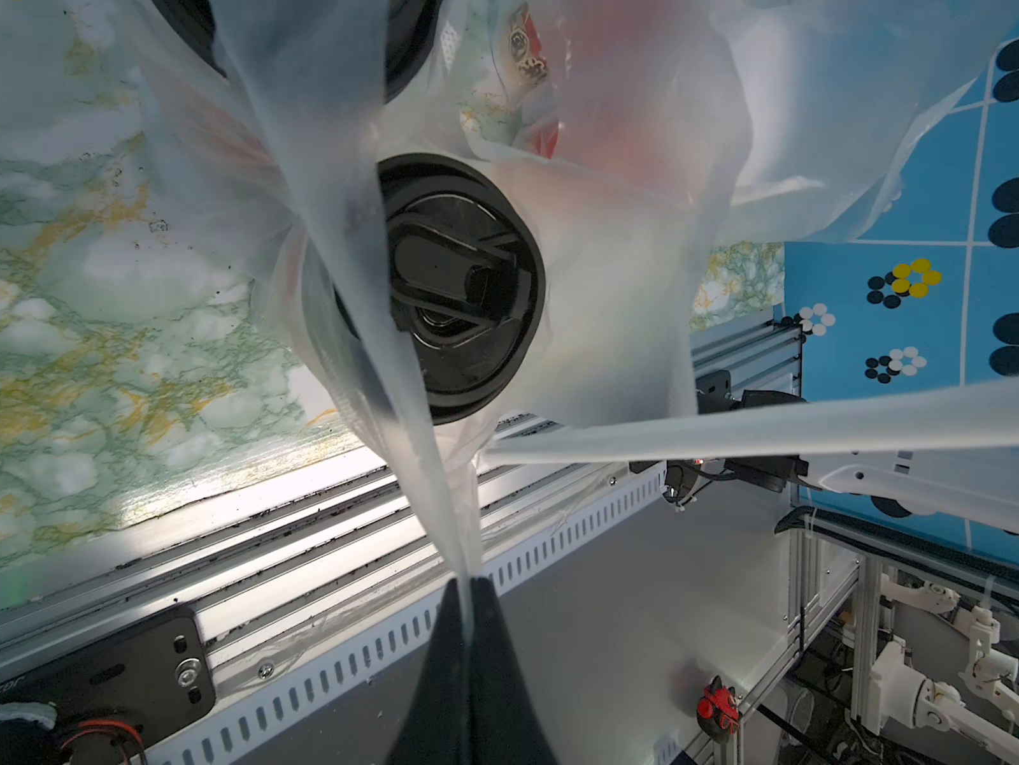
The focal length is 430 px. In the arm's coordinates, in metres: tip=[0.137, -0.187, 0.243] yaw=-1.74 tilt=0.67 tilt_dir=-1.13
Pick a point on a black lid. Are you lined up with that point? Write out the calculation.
Black lid: pixel (467, 285)
Going straight down, the gripper lands at: (271, 408)
Gap right in the picture ≈ 0.034 m
Gap up in the picture ≈ 0.069 m
Picture right, in the arm's axes = (cos(yaw), sin(yaw)) = (cos(-1.74), sin(-1.74)) = (-0.168, -0.986)
Picture up, in the arm's axes = (-sin(yaw), cos(yaw)) = (0.986, -0.168)
Move = gap right * picture right + gap up * picture up = 0.034 * (-0.168, -0.986) + 0.069 * (0.986, -0.168) = (0.062, -0.045) m
Goal = tip + move = (0.137, -0.187) + (0.062, -0.045) = (0.199, -0.232) m
Length of the move = sqrt(0.062^2 + (-0.045)^2) = 0.077 m
Lined up (within 0.02 m)? 0.077 >= 0.02, so no
